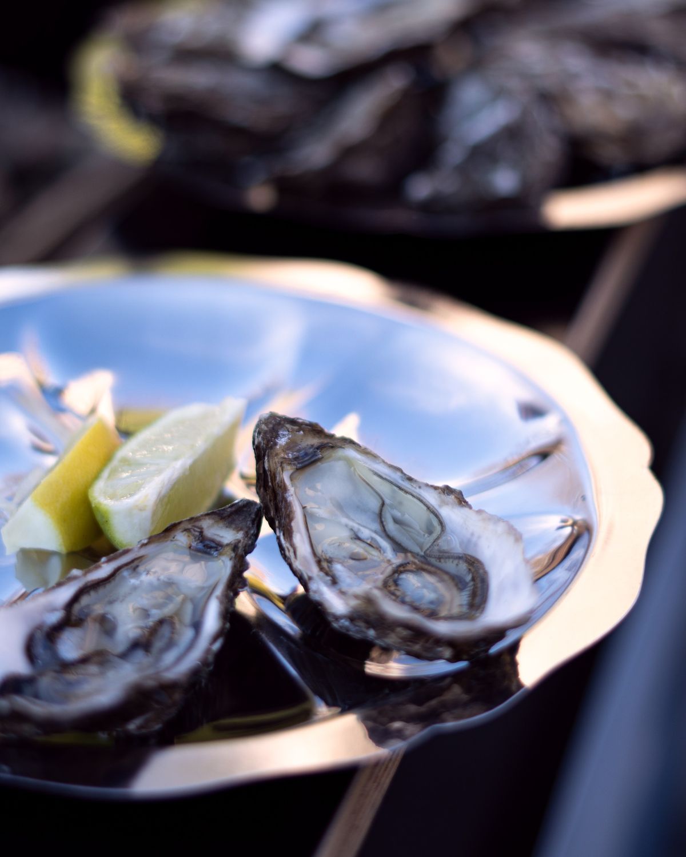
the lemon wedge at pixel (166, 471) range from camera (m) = 0.371
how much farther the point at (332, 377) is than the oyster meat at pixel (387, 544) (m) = 0.091
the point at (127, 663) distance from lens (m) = 0.314
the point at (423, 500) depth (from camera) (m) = 0.355
